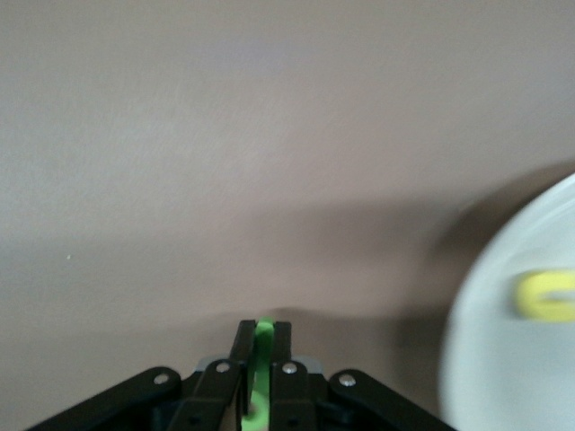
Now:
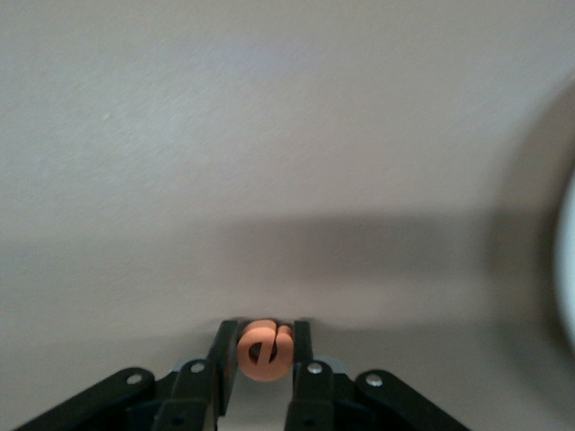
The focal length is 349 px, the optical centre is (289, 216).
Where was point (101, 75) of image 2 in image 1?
[62, 221]
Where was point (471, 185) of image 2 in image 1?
[383, 302]
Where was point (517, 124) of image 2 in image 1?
[423, 246]
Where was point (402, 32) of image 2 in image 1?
[311, 171]
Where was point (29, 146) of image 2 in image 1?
[11, 280]
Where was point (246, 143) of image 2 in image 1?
[182, 272]
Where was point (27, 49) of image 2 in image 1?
[5, 203]
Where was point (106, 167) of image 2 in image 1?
[71, 295]
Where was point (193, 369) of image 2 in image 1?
on the gripper
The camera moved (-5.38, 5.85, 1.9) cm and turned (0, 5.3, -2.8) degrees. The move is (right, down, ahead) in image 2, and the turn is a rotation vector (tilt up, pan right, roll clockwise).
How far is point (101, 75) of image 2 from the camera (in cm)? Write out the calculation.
Match in image 1: (62, 221)
Lens distortion: small
Without the rotation = (62, 221) rotated by (0, -5.3, 2.8) degrees = (13, 209)
Parallax in y = 209 - 75 = 134 px
Pixels from centre = 209 - 216 = -7 px
Depth = (focal length * move down - pixels from centre * move ahead) / parallax = (349 * 5.85 - (-7) * 1.9) / 134 = (2041.65 - (-13.3)) / 134 = 2054.95 / 134 = 15.3 cm
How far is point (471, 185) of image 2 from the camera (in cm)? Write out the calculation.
Match in image 1: (383, 302)
Lens distortion: small
Without the rotation = (383, 302) rotated by (0, -5.3, 2.8) degrees = (345, 304)
Parallax in x = 345 - 471 = -126 px
Pixels from centre = 345 - 289 = 56 px
Depth = (focal length * move right - pixels from centre * move ahead) / parallax = (349 * (-5.38) - 56 * 1.9) / (-126) = (-1877.62 - 106.4) / (-126) = -1984.02 / (-126) = 15.7 cm
